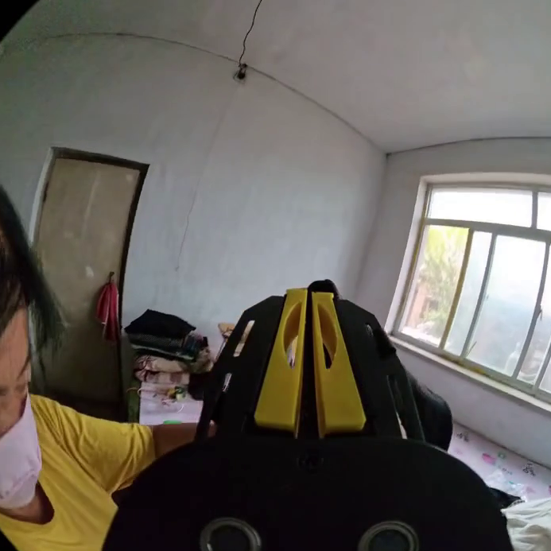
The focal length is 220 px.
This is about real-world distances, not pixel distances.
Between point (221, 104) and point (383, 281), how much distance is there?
2.563 m

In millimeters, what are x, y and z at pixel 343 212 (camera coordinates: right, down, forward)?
(787, -745, 2487)

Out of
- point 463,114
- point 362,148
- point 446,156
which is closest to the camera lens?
point 463,114

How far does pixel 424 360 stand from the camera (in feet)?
5.901

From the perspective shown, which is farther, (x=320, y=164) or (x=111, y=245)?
(x=320, y=164)

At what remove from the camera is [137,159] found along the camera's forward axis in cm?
154.7

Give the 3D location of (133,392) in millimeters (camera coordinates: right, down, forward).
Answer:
(-934, 721, 1173)

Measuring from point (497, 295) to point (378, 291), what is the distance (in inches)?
53.80

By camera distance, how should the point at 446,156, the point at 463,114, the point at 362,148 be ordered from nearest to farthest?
the point at 463,114, the point at 446,156, the point at 362,148

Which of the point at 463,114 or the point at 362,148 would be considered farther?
the point at 362,148

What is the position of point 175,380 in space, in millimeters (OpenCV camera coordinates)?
(-720, 714, 1392)

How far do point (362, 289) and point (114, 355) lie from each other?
2860 millimetres

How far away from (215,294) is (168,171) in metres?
1.155

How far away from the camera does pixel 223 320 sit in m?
2.122

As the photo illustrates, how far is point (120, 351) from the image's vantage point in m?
1.736

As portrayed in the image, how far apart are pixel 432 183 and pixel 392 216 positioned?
690mm

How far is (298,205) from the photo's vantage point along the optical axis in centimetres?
222.5

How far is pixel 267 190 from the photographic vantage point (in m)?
2.061

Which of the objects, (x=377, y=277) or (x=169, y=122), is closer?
(x=169, y=122)

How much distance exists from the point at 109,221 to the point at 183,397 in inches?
58.68

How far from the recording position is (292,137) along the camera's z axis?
2.048 m

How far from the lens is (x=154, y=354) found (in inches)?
55.33

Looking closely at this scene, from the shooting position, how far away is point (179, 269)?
1.876 m
